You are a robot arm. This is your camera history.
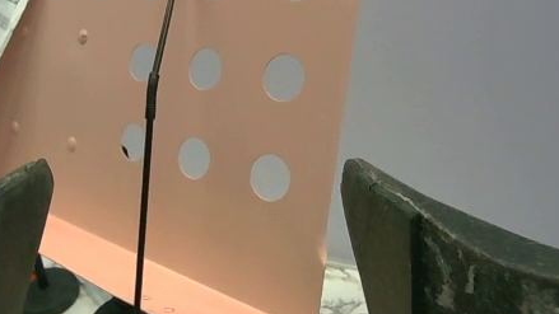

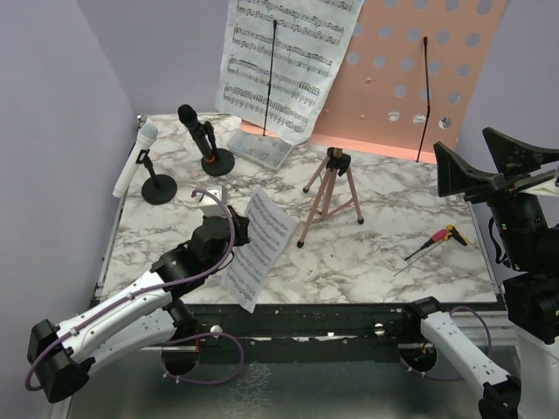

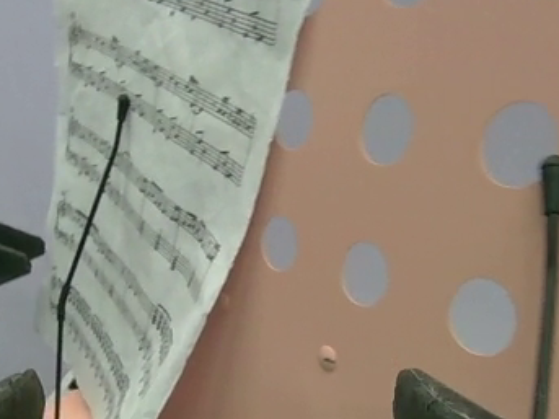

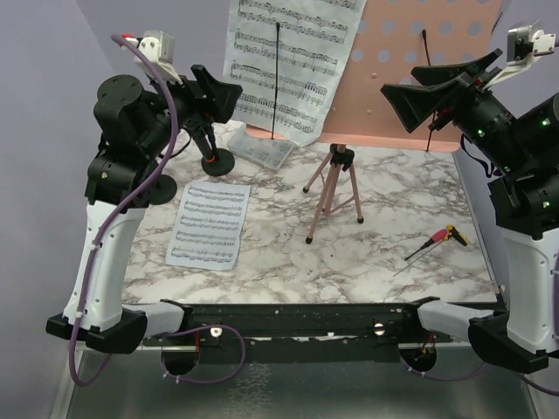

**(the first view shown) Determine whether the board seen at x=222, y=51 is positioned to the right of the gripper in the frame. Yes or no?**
Yes.

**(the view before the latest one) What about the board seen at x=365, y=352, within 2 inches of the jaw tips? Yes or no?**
No.

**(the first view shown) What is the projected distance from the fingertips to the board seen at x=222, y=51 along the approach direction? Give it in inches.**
3.4

